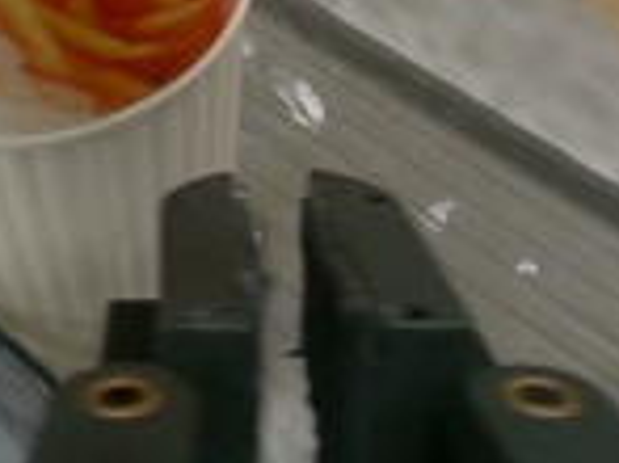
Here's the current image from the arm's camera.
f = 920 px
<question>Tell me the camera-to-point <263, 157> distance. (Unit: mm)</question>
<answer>244</answer>
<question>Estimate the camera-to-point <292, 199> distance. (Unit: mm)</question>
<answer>237</answer>
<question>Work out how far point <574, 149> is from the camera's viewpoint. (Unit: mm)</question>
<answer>250</answer>
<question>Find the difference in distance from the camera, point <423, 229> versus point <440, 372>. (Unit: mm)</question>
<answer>158</answer>
